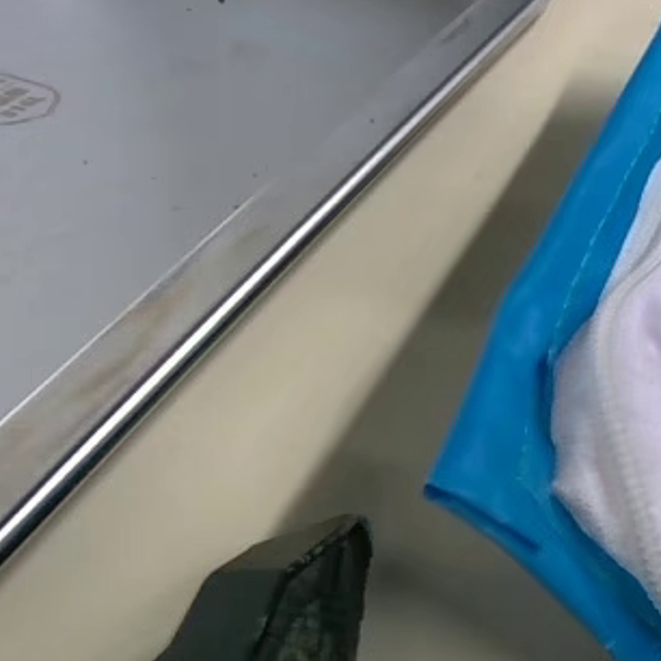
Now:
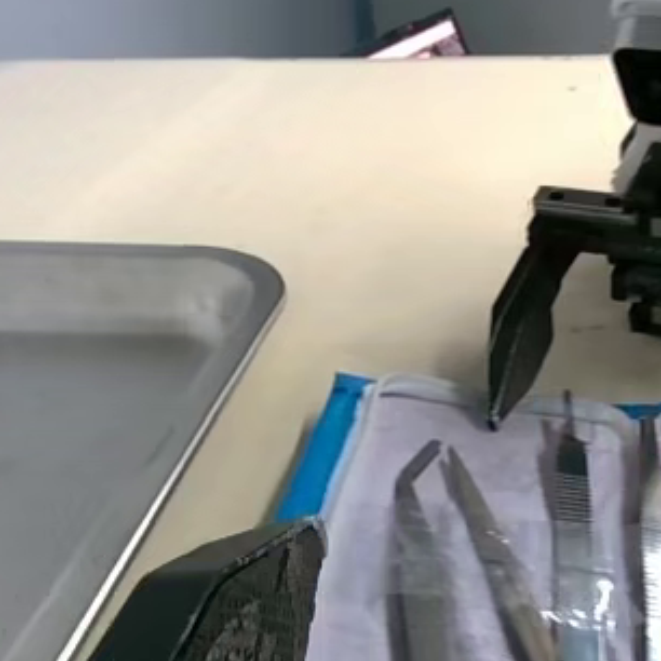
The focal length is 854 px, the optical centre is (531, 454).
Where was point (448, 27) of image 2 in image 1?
out of view
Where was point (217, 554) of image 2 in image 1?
on the gripper
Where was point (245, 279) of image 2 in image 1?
out of view
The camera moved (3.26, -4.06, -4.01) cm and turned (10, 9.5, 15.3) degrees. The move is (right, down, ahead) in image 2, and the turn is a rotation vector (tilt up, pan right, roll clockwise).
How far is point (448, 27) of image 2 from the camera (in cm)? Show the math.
Same point in image 1: out of view, so can't triangulate
Estimated depth ≈ 106.2 cm
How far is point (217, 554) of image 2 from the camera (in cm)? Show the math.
Same point in image 1: it moves with the camera, so can't triangulate
Estimated depth ≈ 8.1 cm
